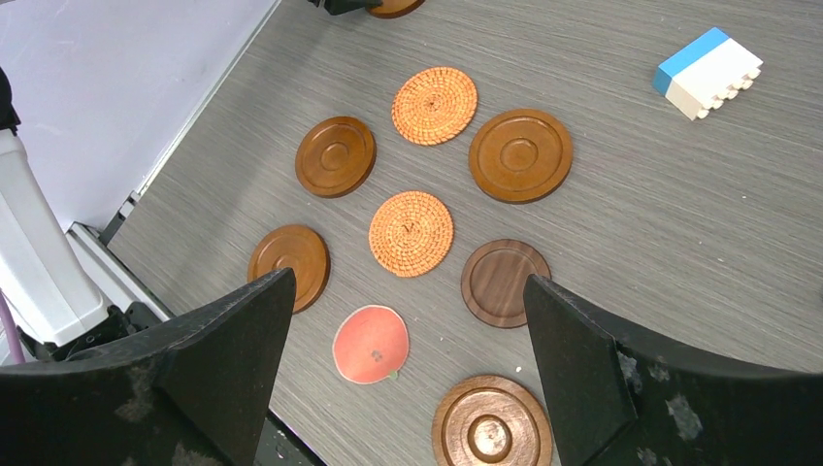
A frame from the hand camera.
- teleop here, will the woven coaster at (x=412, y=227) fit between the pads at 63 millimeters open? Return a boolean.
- false
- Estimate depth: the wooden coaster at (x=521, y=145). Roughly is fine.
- 458 millimeters
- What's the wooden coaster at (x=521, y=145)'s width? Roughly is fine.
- 108 millimeters
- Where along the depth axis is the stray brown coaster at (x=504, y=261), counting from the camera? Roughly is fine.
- 427 millimeters
